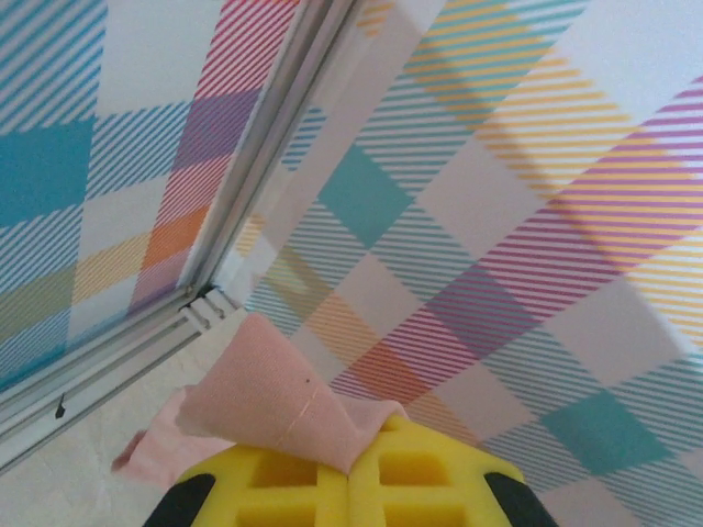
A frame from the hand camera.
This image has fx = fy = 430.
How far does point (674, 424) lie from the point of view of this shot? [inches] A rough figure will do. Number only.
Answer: 15
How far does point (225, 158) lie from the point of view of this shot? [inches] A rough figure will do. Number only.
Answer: 19
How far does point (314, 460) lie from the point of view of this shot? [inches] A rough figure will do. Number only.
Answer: 3
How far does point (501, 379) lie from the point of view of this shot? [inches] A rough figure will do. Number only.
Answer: 19
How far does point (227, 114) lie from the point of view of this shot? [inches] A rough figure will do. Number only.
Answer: 16
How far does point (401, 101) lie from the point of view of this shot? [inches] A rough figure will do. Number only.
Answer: 16
